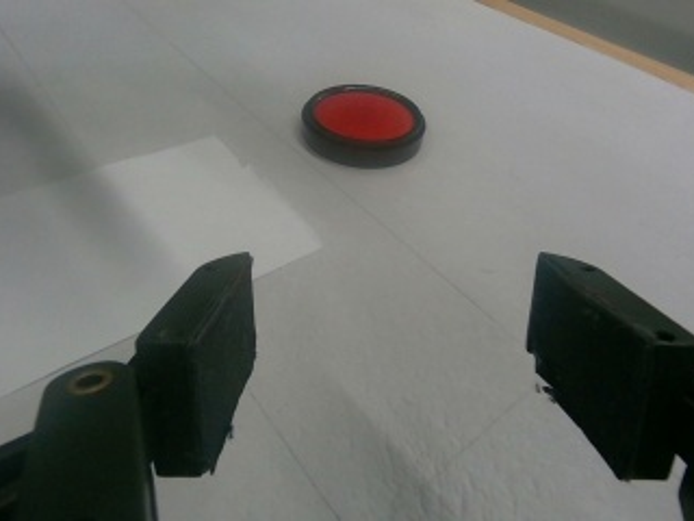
- Guess how far the red disc at pixel (363, 118) is from the lens. Use meters. Reply in plain English.
- About 0.260 metres.
- How far back from the lens is pixel (181, 103) in meters? Reply in plain English.
- 0.278 metres.
- the depth at pixel (441, 122) in meters? Reply in plain English.
- That's 0.287 metres.
- How far away does pixel (237, 100) sit from the point where this was shot in meters? Reply in plain English.
- Close to 0.285 metres.
- Straight-line distance, pixel (254, 242) to the red disc at pixel (363, 118) in meters? Reply in plain English.
- Estimated: 0.103 metres.
